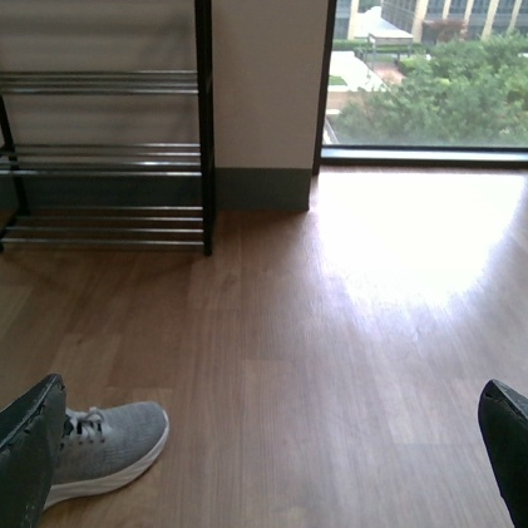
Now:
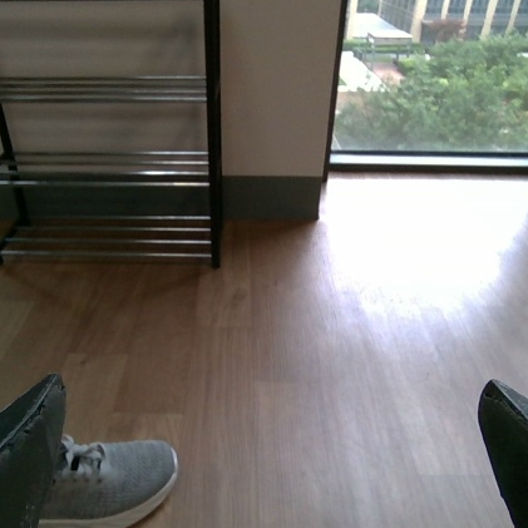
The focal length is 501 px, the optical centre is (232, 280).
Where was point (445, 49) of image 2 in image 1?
[446, 49]
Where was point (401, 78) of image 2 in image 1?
[402, 78]
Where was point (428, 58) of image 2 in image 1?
[429, 58]
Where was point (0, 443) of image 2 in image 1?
on the gripper
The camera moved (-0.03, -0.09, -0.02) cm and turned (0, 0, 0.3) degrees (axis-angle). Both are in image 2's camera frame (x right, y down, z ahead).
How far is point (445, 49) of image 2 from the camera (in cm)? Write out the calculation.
In image 1: (446, 49)
Lens distortion: small
Corrected for the turn = (446, 49) rotated by (0, 0, -0.3) degrees = (445, 48)
Shift in y = 48 - 49 = -1 px, too small to triangulate
Estimated depth ~ 144.1 cm
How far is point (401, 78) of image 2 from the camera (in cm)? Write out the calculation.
In image 1: (402, 78)
Lens distortion: small
Corrected for the turn = (402, 78) rotated by (0, 0, -0.3) degrees = (401, 77)
Shift in y = 77 - 78 = -1 px, too small to triangulate
Estimated depth ~ 149.2 cm
